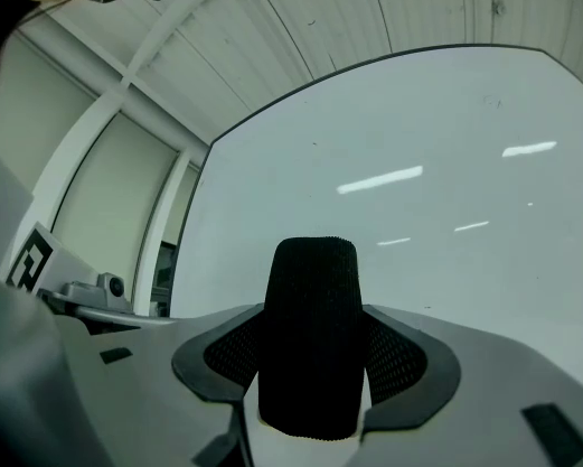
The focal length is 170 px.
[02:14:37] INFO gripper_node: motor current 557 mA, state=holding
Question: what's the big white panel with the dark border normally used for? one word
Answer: writing

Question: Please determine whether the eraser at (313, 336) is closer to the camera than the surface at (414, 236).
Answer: Yes.

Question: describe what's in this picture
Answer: a gripper holds a black fuzzy block in front of a big white board, with a pale ceiling above and tall windows or panels off to the left.

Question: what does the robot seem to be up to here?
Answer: wiping a whiteboard

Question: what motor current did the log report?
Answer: 557 mA

